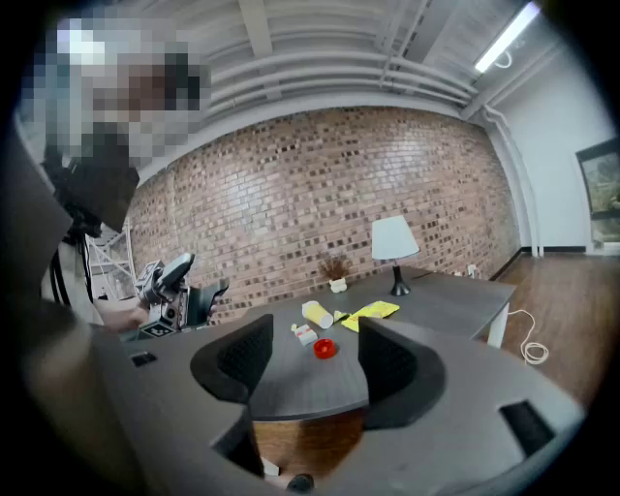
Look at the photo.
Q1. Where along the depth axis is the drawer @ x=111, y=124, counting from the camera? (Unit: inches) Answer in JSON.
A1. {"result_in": null}

Q2. Are the camera and the small plant vase less than 50 in apart? Answer in JSON.
A2. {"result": true}

Q3. In this picture, how far from the camera is the lamp @ x=395, y=247? (Unit: inches) Answer in JSON.
A3. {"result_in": 22.0}

